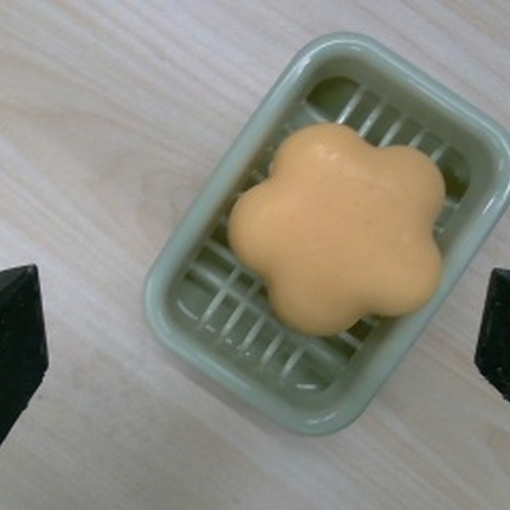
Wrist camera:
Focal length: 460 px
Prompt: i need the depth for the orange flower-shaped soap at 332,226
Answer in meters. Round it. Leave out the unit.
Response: 0.13

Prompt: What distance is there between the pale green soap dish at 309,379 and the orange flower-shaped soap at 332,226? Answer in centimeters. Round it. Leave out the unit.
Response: 6

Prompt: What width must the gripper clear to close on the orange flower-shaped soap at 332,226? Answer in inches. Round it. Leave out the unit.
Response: 2

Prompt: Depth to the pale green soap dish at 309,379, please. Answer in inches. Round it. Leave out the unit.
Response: 7

